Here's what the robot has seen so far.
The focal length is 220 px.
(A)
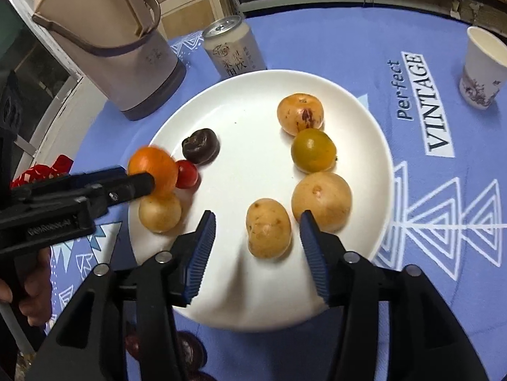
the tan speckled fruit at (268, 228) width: 3.0 cm
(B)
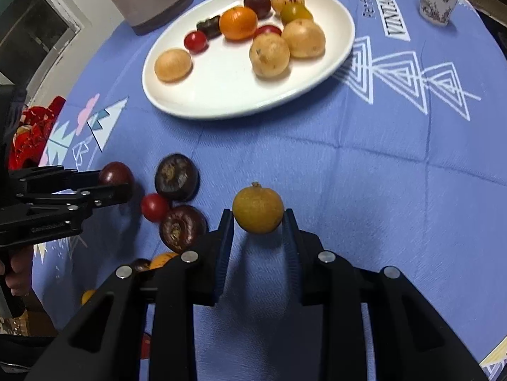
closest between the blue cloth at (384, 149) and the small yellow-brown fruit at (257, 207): The small yellow-brown fruit
